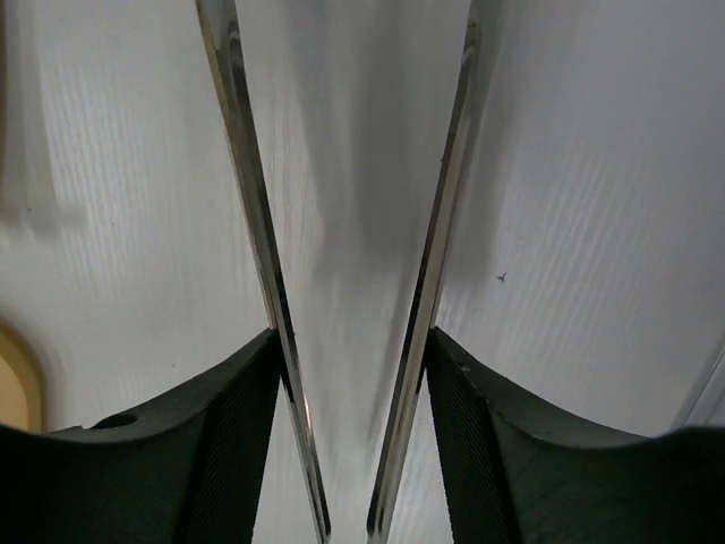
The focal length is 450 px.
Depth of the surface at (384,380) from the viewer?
Around 0.183 m.

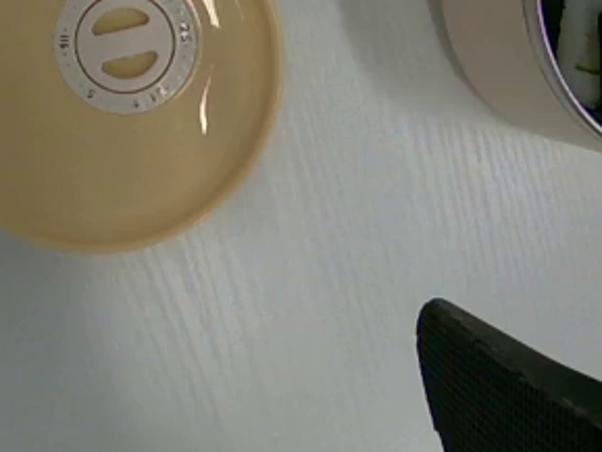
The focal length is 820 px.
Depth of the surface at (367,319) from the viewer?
Around 0.297 m.

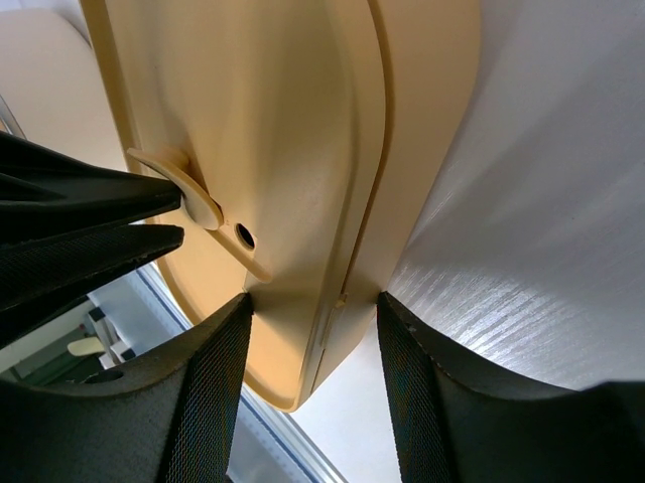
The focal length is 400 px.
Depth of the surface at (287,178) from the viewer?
Around 0.091 m.

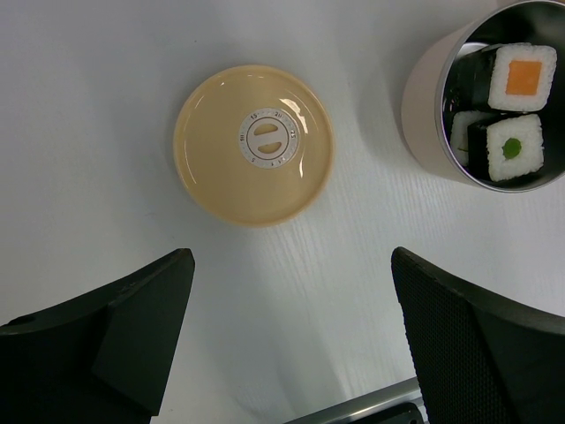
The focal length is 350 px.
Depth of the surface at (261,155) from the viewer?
Around 0.253 m.

